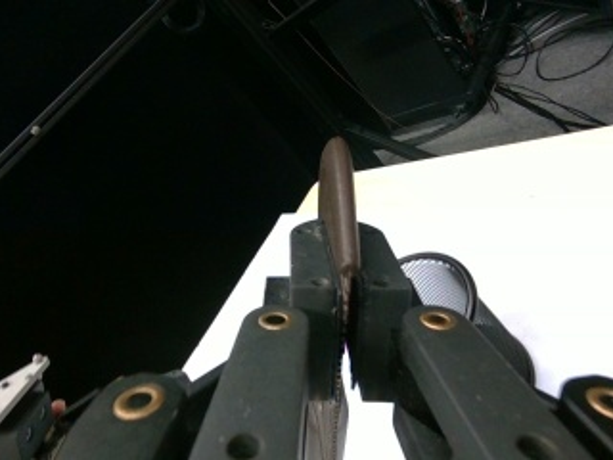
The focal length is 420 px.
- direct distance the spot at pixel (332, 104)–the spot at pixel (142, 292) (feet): 3.1
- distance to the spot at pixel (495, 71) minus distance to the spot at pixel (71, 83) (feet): 2.0
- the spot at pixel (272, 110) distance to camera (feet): 5.2
